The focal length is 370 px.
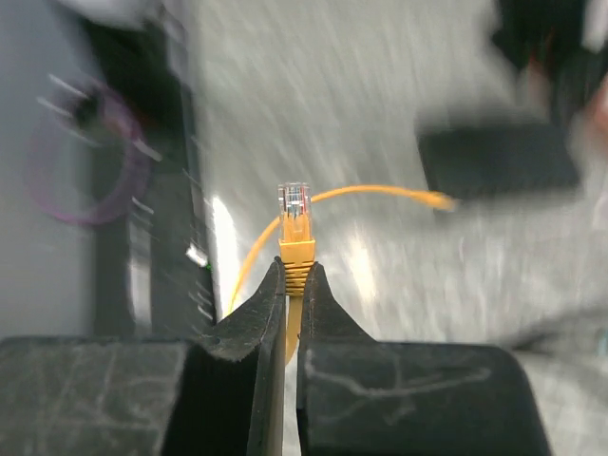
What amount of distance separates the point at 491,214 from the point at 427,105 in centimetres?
15.8

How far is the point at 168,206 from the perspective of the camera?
419 mm

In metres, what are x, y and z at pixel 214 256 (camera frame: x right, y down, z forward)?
(-0.104, 0.032, 0.401)

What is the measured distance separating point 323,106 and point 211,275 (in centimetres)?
24.7

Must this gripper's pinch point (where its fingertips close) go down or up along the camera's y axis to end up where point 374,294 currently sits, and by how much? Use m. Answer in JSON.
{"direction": "down", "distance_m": 0.052}

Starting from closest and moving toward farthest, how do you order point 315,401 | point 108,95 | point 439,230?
point 315,401 → point 439,230 → point 108,95

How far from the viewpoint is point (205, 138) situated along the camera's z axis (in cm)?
45.6

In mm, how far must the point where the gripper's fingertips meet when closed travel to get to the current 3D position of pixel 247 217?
277

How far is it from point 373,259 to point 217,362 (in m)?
0.36

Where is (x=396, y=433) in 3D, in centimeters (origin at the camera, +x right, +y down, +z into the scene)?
(0.7, 1.6, 2.9)

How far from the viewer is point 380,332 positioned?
0.37 meters

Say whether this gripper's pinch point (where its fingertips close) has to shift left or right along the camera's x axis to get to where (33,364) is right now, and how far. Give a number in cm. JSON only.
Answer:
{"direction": "left", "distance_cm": 1.9}

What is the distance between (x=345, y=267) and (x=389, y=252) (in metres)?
0.05

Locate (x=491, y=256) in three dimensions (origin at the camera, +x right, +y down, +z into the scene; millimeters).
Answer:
(192, 32, 397)

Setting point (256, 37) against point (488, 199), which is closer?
point (488, 199)

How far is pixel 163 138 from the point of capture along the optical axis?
448mm

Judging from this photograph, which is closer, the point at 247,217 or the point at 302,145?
the point at 247,217

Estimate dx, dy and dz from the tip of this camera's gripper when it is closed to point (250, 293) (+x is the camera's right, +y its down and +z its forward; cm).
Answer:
(-5.8, 5.1, 23.7)

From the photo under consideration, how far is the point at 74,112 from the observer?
1.518 ft

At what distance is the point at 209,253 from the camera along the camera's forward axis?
15.82 inches

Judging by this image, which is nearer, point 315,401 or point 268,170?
point 315,401

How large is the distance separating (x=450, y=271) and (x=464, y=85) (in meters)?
0.25

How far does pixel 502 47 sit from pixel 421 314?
262 mm

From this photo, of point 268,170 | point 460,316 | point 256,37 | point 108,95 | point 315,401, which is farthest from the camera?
point 256,37

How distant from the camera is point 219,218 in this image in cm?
41.7

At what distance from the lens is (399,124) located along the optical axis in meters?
0.46

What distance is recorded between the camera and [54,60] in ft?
1.63
